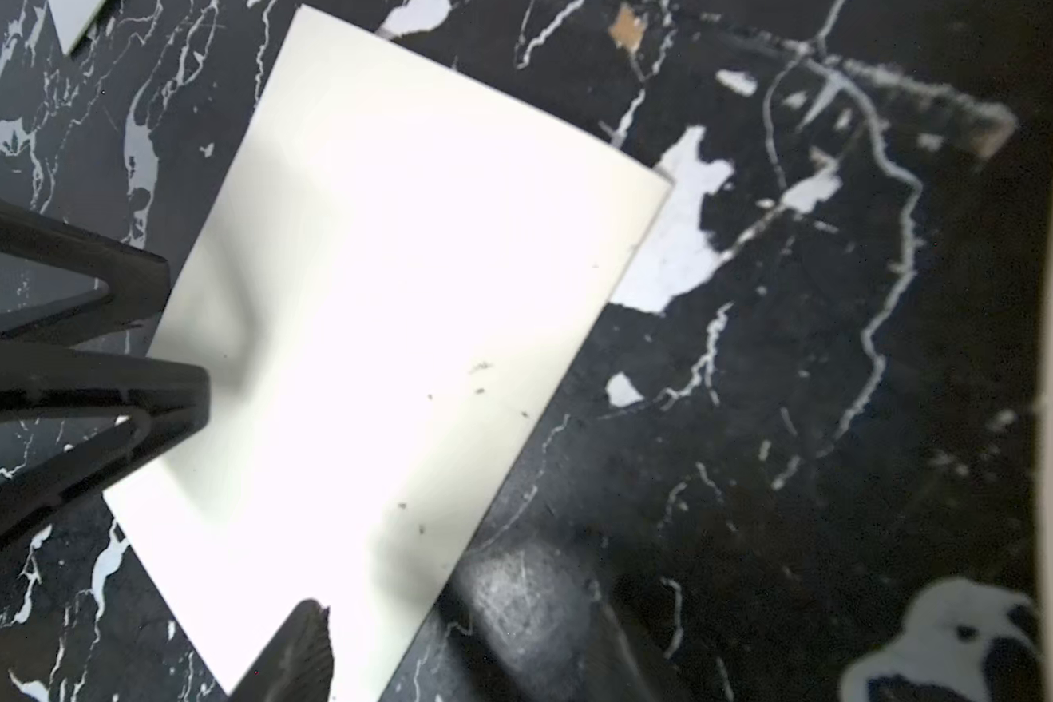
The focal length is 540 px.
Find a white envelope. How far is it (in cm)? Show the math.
Position in the image: (422, 234)
Endpoints: (185, 631), (490, 89)
Size in pixels = √((490 - 185)² + (631 - 89)²) = 622 px
Physical size ≈ 14.7 cm
Depth = focal length · physical size / size in pixels = 540 · 14.7 / 622 = 12.8 cm
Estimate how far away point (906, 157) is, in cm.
8.5
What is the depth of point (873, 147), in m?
0.09
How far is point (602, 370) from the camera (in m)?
0.10
